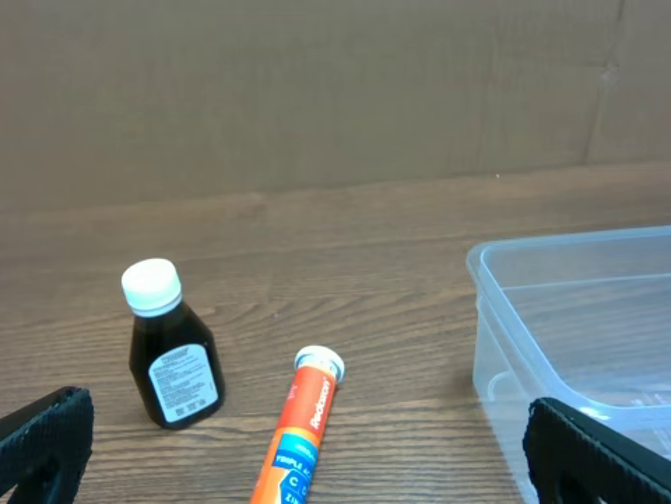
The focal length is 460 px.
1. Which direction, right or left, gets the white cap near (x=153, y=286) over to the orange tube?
Right.
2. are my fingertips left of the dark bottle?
No.
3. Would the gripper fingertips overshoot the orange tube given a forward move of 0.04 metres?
No.
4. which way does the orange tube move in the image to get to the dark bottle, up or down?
Up.
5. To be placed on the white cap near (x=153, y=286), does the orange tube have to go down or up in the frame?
Up.
